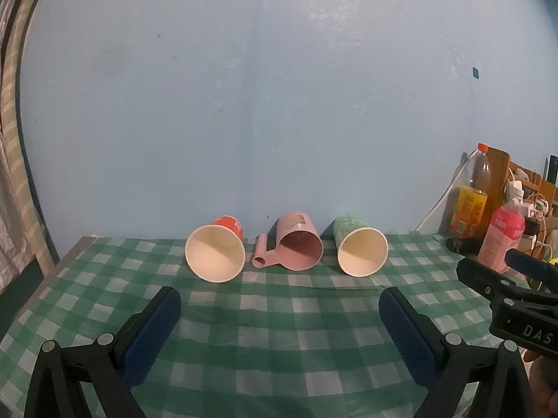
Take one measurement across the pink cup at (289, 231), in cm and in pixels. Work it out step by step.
Physical span ≈ 9.8 cm
Edges: (286, 267), (291, 212)
Span in pixels = √((291 - 286)² + (267 - 212)²) = 55 px
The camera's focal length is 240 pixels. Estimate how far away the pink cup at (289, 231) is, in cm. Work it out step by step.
Distance from the camera = focal length · physical span / span in pixels = 240 · 9.8 / 55 = 42.8 cm
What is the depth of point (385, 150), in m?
0.44
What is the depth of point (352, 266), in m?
0.39
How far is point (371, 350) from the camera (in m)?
0.24
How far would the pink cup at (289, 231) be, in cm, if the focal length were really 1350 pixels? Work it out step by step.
Distance from the camera = focal length · physical span / span in pixels = 1350 · 9.8 / 55 = 240.5 cm
